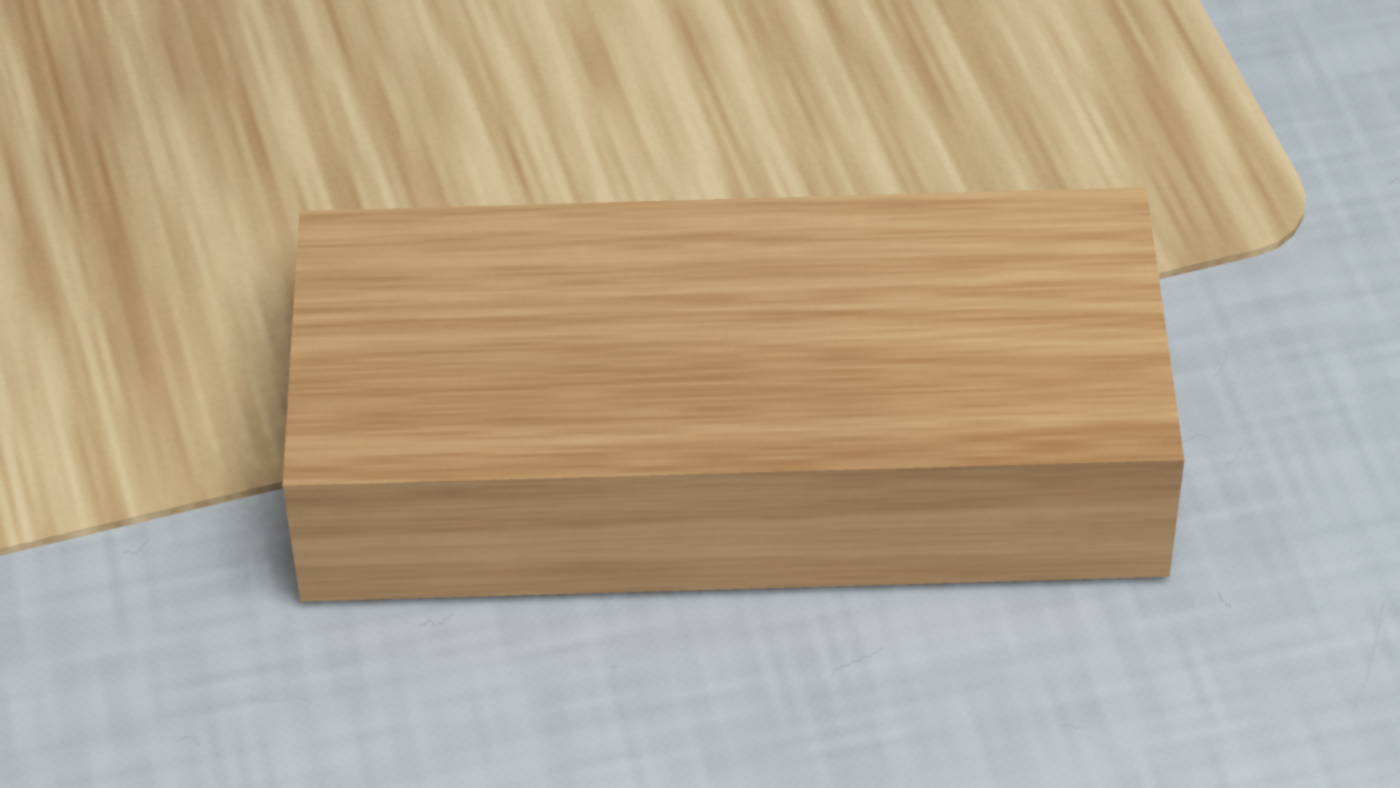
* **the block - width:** 5.4 centimetres
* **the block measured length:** 11.6 centimetres
